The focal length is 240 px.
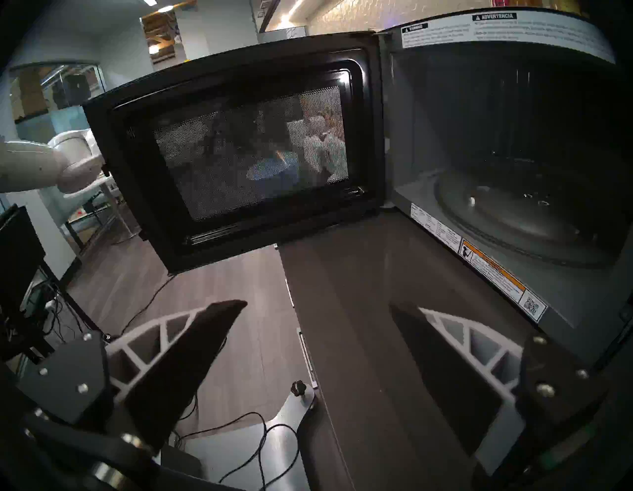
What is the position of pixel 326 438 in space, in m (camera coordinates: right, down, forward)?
(0.047, 0.762, 0.826)

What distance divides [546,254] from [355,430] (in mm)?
281

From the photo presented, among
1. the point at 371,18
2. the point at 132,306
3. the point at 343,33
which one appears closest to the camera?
the point at 343,33

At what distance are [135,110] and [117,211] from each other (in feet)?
10.702

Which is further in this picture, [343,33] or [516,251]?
[343,33]

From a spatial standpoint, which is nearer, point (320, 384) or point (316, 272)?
point (320, 384)

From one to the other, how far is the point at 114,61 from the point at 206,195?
494.2cm

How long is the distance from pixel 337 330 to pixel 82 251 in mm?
3560

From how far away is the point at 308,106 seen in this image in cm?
34.3

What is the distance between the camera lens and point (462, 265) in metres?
0.317

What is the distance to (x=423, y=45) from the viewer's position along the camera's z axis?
25.4 centimetres

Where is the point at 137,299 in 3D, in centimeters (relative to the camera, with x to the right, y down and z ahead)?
(-134.7, 46.0, 168.0)

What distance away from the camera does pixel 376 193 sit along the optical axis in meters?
0.444

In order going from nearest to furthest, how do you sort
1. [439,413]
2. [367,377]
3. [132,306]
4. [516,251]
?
1. [439,413]
2. [367,377]
3. [516,251]
4. [132,306]

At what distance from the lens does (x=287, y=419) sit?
84.8 centimetres

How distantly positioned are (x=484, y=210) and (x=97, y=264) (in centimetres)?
322.0

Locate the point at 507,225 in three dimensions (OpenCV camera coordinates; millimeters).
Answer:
(265, -19, 298)

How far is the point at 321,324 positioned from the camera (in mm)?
288

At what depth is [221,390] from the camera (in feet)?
3.434

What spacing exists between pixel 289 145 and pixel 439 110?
0.272 meters

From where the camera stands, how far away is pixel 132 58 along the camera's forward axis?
3121 millimetres

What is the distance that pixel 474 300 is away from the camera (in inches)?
10.64

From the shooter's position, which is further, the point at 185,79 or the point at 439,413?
the point at 185,79
